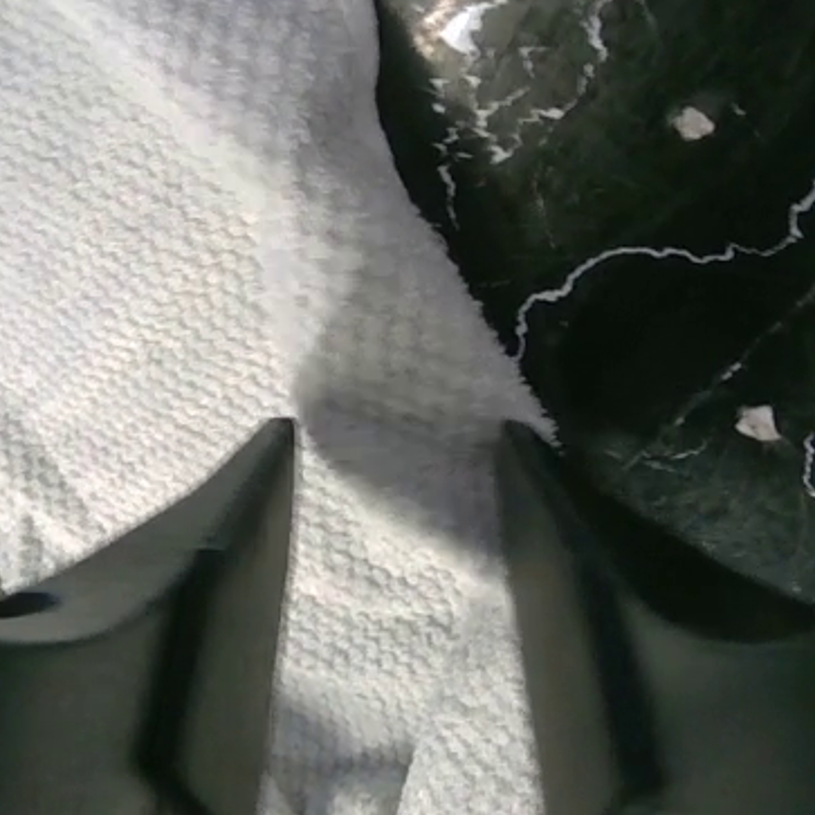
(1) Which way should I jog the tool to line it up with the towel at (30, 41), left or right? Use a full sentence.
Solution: With the gripper as reference, the towel at (30, 41) sits to the left.
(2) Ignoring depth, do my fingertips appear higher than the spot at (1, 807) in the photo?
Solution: Yes.
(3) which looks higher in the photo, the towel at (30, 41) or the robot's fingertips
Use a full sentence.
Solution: In the photo, the towel at (30, 41) appears higher than the robot's fingertips.
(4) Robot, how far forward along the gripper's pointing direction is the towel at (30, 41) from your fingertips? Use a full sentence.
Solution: Ignoring sideways offset, the towel at (30, 41) is ahead of the fingertips along the gripper's axis by 7.0 centimeters.
